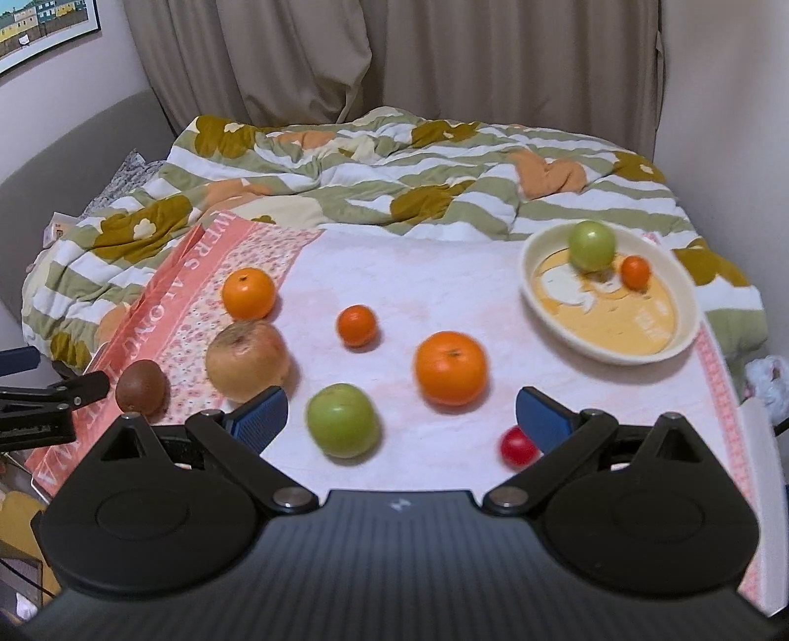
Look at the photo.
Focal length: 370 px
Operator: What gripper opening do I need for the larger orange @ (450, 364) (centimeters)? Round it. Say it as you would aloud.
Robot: five centimetres
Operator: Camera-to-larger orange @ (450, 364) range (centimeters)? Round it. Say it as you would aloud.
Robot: twenty-six centimetres
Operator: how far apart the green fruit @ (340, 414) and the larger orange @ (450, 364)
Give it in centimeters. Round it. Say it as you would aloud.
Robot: nine centimetres
